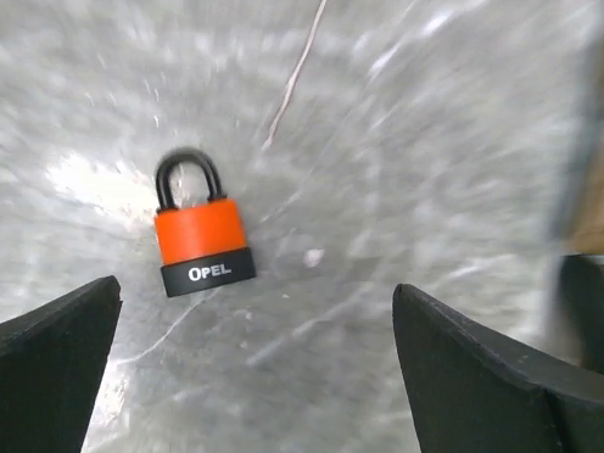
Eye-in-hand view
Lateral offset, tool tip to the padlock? Something like 2.9 cm left.
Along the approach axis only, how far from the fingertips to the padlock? About 6.5 cm along the axis.
